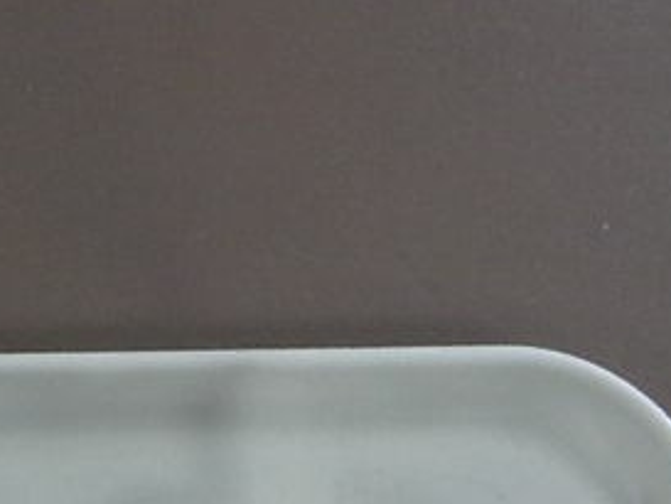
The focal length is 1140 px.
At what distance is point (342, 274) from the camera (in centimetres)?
20.2

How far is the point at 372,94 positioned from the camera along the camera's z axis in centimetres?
21.1

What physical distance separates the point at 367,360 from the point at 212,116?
5.3 cm

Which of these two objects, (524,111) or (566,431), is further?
(524,111)

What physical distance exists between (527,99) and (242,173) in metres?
0.055

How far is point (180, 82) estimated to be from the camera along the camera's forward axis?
0.676 ft

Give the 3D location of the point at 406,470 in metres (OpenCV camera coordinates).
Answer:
(0.012, 0.036, 0.193)

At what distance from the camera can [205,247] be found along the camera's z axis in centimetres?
20.0

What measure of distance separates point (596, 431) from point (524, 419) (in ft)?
0.037

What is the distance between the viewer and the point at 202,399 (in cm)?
18.9

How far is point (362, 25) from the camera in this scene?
21.4 centimetres

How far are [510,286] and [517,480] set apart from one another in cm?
3.4

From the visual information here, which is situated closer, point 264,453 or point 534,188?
point 264,453

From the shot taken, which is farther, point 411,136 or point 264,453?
point 411,136

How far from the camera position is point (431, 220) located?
207 mm

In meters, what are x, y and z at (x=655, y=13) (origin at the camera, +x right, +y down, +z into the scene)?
(0.060, -0.045, 0.224)

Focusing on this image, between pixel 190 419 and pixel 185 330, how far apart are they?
1.6cm

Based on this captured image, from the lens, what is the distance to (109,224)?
198 mm

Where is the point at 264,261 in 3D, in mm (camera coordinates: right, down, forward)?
(-13, 2, 201)

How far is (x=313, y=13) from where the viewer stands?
21.3 centimetres

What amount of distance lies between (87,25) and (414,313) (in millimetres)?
79
